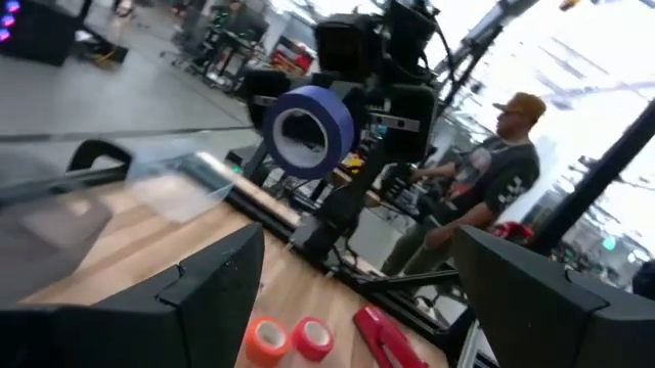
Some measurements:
Input: If a robot cleared objects in order of distance from the camera, nearest first, would the purple tape roll be cleared before the cap near (526, 103)?
1) yes
2) no
Output: 1
Input: Using pixel coordinates with the origin at the top-left corner, does the cap near (526, 103) have a larger x value than the purple tape roll?
1) yes
2) no
Output: 1
Input: Would the cap near (526, 103) need a longer hook than the purple tape roll to pull it in to the camera?
1) no
2) yes
Output: 2
Input: Which direction, left or right, is a sideways-moving arm going if it passes over the cap near (526, 103) before the purple tape roll?
1) left
2) right
Output: 1
